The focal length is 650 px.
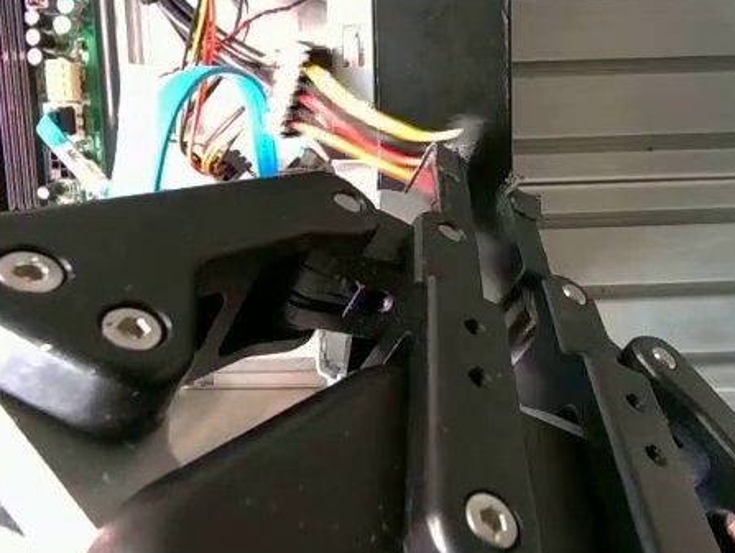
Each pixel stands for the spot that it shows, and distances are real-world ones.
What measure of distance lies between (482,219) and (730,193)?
238 millimetres

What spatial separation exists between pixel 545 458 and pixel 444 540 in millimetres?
30

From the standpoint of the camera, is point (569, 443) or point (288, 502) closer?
point (288, 502)

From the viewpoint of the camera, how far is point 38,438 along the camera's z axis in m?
0.07

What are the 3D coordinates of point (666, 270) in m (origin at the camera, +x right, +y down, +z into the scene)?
(0.162, -0.003, 0.339)

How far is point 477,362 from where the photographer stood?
89 mm

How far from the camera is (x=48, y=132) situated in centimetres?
29.6

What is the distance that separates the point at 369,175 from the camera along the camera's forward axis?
0.575 feet

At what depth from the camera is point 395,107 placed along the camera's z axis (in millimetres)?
168

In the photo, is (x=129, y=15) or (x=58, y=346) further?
(x=129, y=15)

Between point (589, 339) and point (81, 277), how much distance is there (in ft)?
0.27

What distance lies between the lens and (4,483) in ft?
0.24

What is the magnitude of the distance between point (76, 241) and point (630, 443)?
77 millimetres

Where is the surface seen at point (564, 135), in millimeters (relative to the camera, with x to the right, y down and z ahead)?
(104, -74, 332)

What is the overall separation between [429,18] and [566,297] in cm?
8.5

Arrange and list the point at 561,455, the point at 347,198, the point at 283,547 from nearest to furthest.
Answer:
the point at 283,547
the point at 561,455
the point at 347,198

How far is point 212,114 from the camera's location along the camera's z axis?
319mm

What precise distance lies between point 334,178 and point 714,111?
0.28 m

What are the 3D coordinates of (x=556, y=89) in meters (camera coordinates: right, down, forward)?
(0.099, -0.097, 0.329)

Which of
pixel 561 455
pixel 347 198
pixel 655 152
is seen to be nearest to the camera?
pixel 561 455

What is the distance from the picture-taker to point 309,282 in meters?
0.11

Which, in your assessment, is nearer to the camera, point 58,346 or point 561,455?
point 58,346

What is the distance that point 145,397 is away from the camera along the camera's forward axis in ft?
0.24
